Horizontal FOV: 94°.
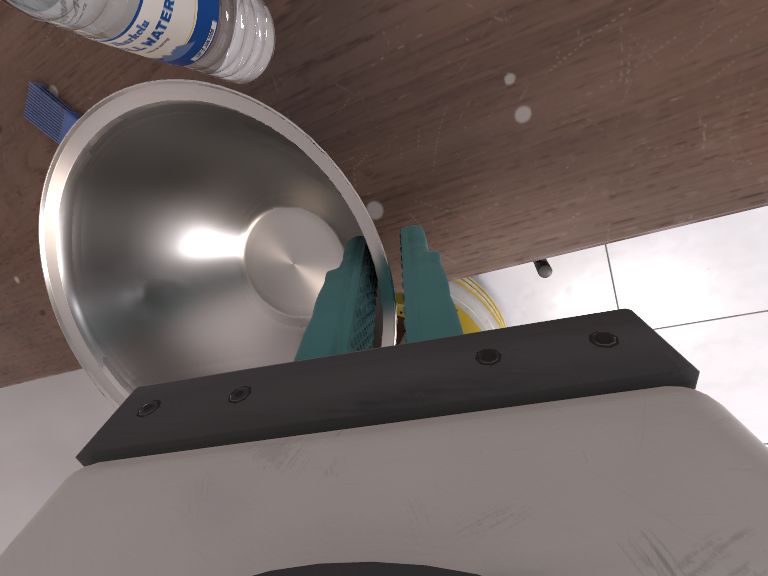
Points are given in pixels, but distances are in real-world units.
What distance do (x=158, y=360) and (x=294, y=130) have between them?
6.95 inches

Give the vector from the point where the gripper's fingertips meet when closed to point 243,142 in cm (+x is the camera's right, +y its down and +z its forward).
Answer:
(-7.8, -6.0, 0.9)

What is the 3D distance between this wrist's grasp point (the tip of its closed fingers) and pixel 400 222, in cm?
10.1

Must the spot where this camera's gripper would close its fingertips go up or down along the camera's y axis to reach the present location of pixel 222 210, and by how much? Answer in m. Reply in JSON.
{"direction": "up", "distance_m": 0.034}

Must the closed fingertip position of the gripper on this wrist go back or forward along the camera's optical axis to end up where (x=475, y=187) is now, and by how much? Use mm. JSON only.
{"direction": "forward", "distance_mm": 72}

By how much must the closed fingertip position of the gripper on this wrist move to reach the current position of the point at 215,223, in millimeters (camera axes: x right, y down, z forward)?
(-117, -26, 59)

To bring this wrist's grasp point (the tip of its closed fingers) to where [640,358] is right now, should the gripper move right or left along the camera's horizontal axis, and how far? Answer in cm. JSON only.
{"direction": "right", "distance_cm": 4.0}

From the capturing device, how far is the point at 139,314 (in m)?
0.227

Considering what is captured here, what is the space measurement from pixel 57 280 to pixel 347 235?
0.157m

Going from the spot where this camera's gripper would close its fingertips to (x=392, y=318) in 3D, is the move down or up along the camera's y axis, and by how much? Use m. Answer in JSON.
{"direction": "down", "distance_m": 0.031}

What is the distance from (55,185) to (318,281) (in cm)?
14.5

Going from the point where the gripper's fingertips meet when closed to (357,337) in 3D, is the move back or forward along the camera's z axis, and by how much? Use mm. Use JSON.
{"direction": "back", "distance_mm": 72}

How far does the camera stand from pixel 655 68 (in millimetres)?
210

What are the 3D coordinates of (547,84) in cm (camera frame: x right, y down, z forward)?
(10.3, -12.8, 22.6)

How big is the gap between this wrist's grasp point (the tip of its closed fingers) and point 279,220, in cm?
10.2

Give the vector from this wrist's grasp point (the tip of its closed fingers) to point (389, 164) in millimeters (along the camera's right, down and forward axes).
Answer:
(2, -74, 84)

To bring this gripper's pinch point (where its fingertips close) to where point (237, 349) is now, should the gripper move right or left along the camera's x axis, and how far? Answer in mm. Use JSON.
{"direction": "left", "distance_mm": 106}

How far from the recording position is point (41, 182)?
37.3 cm

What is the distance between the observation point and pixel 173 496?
0.055m

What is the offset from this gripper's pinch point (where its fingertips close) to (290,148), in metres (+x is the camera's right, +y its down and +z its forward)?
(-0.051, -0.054, 0.001)
